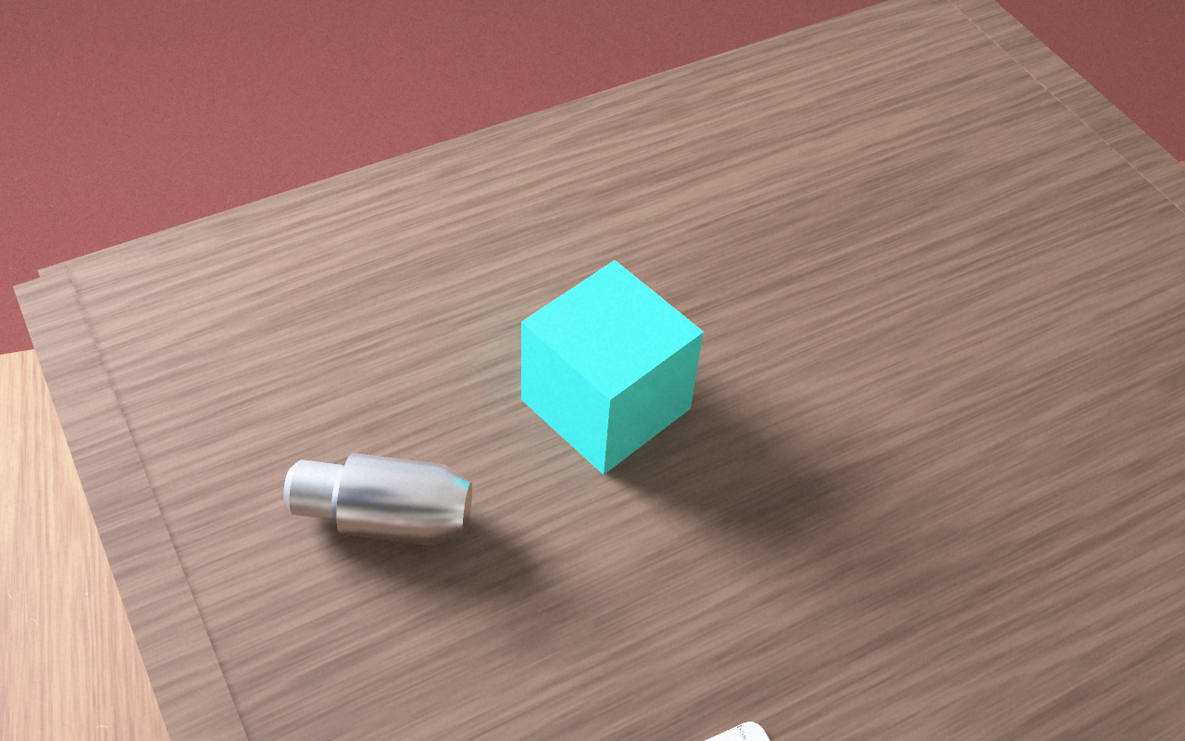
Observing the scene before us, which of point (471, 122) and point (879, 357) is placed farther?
point (471, 122)

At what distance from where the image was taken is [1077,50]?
6.267 ft

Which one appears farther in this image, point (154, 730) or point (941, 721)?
point (154, 730)

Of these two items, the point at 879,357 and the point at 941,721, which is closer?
the point at 941,721

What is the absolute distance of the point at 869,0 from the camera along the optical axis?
6.446 feet

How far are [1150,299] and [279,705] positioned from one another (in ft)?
0.86

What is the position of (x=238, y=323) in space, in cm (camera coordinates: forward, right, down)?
(35.1, -9.6, -1.3)

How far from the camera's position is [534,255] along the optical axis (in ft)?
1.22

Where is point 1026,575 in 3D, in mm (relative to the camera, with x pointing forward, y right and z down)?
(313, 105, 49)

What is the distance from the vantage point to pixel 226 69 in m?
1.80

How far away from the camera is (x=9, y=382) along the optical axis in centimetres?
65.3

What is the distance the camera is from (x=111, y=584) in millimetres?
586

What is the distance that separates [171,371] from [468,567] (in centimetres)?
9.9

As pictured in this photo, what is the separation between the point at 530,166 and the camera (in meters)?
0.39

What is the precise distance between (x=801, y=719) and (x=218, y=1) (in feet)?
5.98

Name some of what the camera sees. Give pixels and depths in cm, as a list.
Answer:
- plug [382,497]: 29.8 cm

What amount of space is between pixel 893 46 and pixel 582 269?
148 mm

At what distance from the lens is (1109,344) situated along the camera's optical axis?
14.14 inches
